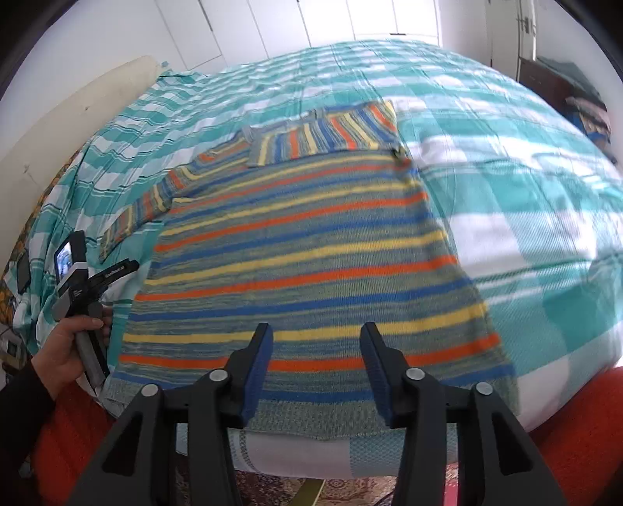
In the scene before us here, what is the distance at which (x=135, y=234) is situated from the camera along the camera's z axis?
354 mm

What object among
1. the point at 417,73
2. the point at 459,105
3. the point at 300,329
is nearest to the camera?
the point at 300,329

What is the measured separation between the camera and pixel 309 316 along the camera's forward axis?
0.196 meters

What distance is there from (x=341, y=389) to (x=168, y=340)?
187mm

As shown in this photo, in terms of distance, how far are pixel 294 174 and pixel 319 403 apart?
281 mm

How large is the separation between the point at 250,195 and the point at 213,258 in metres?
0.105

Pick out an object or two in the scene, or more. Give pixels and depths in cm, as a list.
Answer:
- teal plaid bedspread (506, 202): 20.8 cm
- striped sweater (311, 249): 23.3 cm

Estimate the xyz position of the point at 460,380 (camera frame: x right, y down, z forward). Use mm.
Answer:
(103, 80, 133)

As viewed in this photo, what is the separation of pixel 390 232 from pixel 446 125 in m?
0.273

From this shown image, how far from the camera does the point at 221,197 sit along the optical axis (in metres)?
0.330

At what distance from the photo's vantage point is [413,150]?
0.294 meters

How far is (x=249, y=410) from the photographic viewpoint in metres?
0.065

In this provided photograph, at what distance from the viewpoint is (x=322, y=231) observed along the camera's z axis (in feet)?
0.793

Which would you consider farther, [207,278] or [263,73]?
[263,73]

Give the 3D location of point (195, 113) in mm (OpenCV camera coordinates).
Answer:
(-454, -586, 688)

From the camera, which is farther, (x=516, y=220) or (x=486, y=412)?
(x=516, y=220)

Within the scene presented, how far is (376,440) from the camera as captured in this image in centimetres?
12.3

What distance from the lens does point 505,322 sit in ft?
0.469
